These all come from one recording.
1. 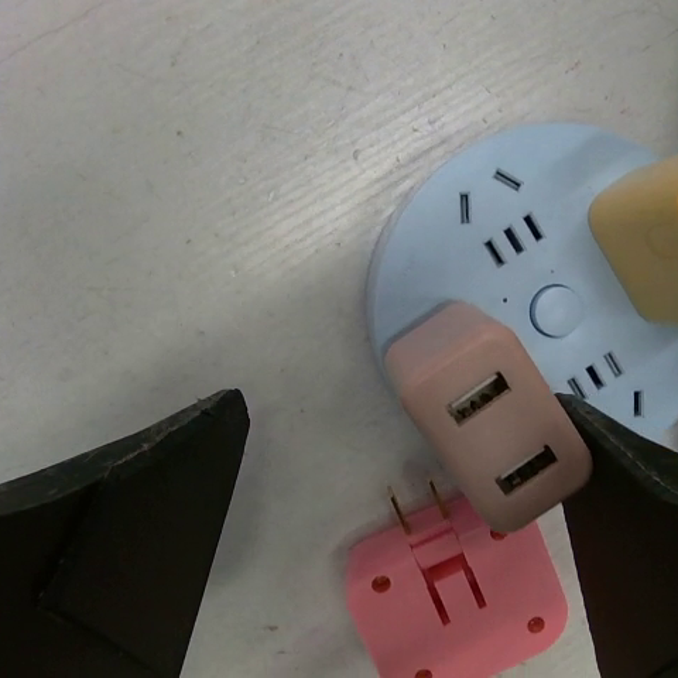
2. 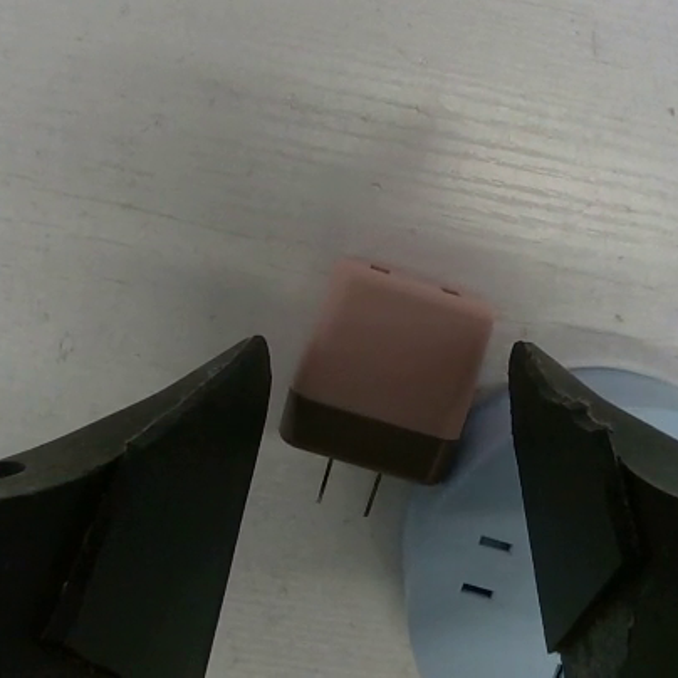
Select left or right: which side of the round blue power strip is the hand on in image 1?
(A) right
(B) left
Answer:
B
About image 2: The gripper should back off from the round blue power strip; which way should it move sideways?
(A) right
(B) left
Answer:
B
